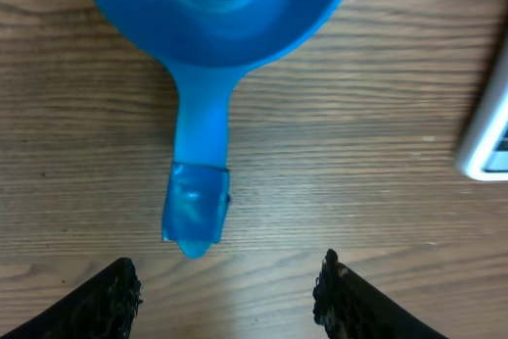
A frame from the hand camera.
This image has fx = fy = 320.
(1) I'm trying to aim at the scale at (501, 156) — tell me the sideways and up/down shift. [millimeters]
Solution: Right by 138 millimeters / up by 4 millimeters
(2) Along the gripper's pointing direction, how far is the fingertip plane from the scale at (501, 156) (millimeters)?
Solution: About 76 millimeters
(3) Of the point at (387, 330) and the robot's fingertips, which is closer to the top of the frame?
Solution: The robot's fingertips
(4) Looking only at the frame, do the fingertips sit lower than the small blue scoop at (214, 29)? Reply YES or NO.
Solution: YES
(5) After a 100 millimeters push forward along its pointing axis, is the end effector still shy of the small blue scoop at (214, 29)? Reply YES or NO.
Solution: NO
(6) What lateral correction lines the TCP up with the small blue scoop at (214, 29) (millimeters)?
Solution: Left by 8 millimeters
